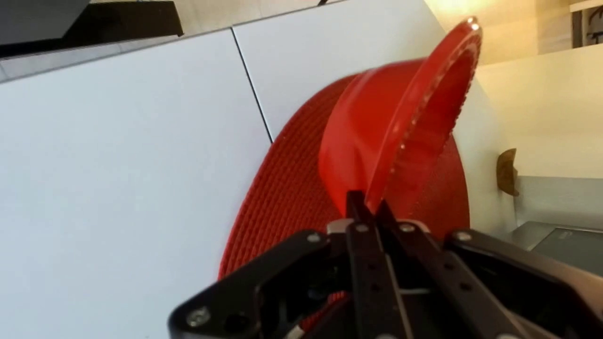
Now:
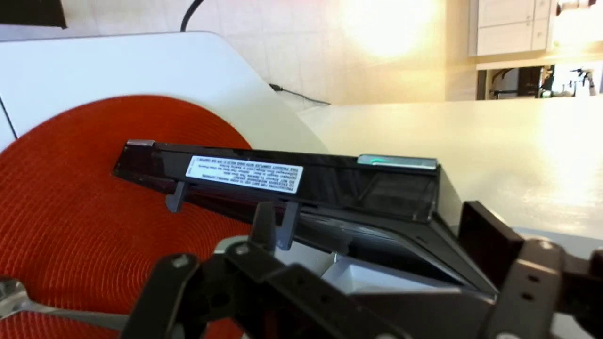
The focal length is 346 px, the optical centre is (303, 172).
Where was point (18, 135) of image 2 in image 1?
[273, 140]
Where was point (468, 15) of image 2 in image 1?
out of view
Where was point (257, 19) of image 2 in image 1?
out of view
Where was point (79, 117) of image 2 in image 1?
[320, 107]
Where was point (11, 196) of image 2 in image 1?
[276, 213]
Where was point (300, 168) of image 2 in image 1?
out of view
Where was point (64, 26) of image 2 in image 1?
[181, 33]
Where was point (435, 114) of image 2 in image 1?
[574, 63]
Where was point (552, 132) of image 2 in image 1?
out of view
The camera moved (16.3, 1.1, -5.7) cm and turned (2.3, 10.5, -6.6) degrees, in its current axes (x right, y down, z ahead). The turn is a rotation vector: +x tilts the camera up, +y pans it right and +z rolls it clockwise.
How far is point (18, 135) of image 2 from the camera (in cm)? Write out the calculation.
In image 1: (273, 140)
Lens distortion: small
With the camera's turn undone = (273, 140) rotated by (-2.3, -10.5, 6.6) degrees = (211, 146)
Shift in x = 211 - 18 = 193 px
Pixels from centre = 211 - 303 = -92 px
Depth = (focal length · move right - pixels from centre · move ahead) / shift = (346 · 16.3 - (-92) · (-5.7)) / 193 = (5639.8 - 524.4) / 193 = 5115.4 / 193 = 26.5 cm
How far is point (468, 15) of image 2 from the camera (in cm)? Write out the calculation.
In image 1: out of view, so can't triangulate
Depth ≈ 396.9 cm
